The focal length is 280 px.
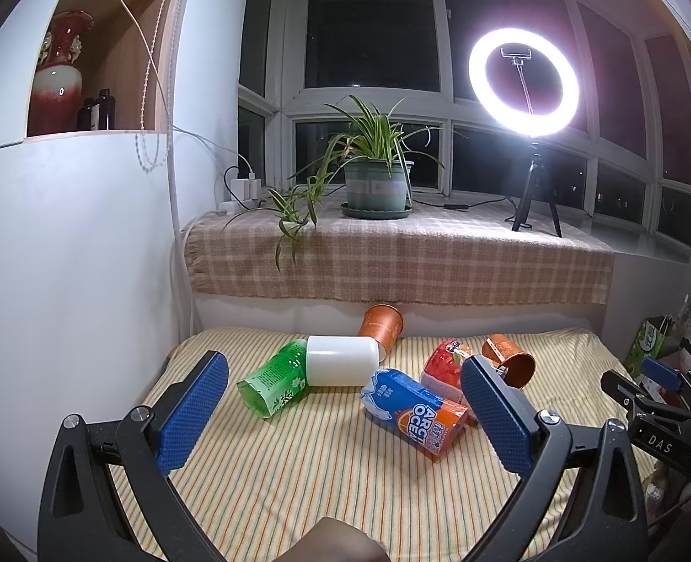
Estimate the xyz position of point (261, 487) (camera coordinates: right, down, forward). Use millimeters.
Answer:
(-87, 218, 227)

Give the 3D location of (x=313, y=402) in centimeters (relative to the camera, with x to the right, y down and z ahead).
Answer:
(-4.3, 16.4, 35.2)

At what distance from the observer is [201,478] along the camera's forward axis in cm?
22.4

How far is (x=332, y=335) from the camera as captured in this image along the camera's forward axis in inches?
21.03

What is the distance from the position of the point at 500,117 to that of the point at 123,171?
0.71 m

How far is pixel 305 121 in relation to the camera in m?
1.04

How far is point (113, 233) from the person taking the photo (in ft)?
1.02

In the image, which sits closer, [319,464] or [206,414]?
[206,414]

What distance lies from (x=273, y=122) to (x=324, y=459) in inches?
45.51

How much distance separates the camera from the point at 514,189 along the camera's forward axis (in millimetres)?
1097

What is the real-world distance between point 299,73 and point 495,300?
44.20 inches

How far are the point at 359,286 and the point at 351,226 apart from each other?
103 mm

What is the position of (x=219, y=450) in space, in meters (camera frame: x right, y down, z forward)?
(-0.148, 0.202, 0.264)

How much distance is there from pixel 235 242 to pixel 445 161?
964mm

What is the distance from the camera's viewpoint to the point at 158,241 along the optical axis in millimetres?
426

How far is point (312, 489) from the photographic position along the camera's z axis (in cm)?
23.2

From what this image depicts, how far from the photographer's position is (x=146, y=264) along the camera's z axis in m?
0.40

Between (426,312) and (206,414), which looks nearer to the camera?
(206,414)

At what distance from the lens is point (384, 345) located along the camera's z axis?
409 mm

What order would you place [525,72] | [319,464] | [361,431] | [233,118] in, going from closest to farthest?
[319,464] < [361,431] < [525,72] < [233,118]

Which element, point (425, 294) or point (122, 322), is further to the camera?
point (425, 294)

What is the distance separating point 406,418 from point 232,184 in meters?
0.62

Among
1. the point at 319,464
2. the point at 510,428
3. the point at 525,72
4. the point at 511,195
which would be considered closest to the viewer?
the point at 510,428
